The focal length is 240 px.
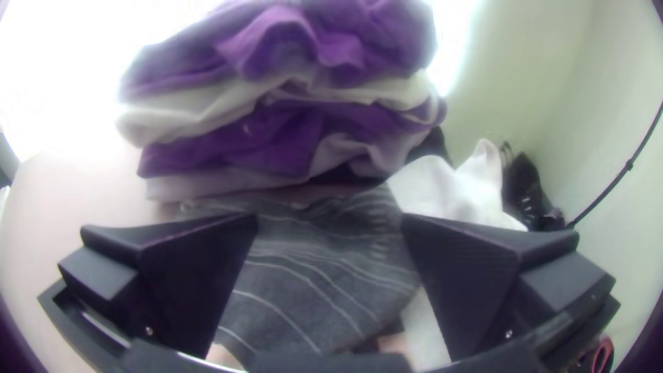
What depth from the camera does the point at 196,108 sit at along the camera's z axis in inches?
5.51

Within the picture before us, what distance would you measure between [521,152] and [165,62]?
1.683 meters

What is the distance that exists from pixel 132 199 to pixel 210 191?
0.119 metres

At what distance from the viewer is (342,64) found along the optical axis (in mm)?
133

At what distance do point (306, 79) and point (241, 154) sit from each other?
0.259ft

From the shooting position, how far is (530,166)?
1.156m

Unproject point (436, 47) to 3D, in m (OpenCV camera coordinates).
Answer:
(0.078, -0.083, 0.151)

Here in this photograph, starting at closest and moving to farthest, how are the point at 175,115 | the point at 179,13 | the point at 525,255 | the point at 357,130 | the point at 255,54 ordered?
the point at 525,255
the point at 255,54
the point at 175,115
the point at 357,130
the point at 179,13

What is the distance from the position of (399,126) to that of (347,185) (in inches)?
2.78

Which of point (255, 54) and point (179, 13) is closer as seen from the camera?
point (255, 54)

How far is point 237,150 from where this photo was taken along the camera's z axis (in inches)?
7.05

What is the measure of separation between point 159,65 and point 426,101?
22.9cm

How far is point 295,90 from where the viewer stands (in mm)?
163

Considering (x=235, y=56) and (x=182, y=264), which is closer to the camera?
(x=182, y=264)

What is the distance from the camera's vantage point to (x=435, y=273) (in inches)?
2.93

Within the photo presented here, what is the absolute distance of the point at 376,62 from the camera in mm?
155

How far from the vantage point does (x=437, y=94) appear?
0.205 meters

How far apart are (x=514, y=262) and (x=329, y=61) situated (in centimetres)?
12.9

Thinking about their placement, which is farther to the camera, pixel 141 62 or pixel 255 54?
pixel 141 62

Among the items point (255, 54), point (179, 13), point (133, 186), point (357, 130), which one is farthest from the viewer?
point (179, 13)

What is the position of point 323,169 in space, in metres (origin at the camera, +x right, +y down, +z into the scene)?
(-0.007, 0.010, 0.199)

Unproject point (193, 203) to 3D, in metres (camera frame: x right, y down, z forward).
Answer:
(-0.134, 0.044, 0.199)

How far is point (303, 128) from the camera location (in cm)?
18.0
